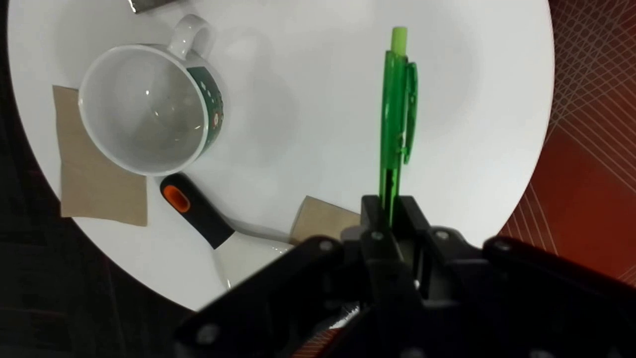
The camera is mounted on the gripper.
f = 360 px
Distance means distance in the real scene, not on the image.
Q1. How far is pixel (180, 86) located from pixel (322, 331)?
A1. 33.8 centimetres.

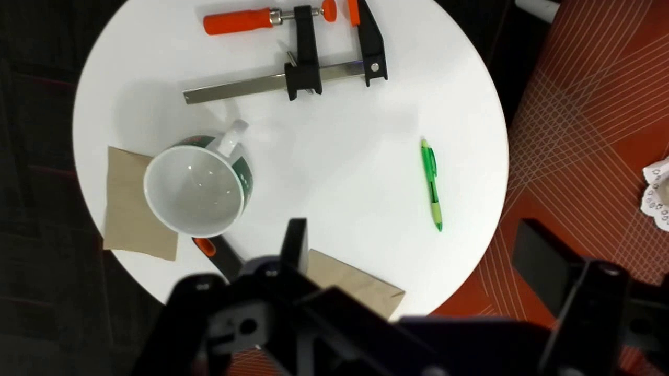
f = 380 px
Q2. How far is pixel (551, 180) located from pixel (556, 266)?
A2. 80.0 centimetres.

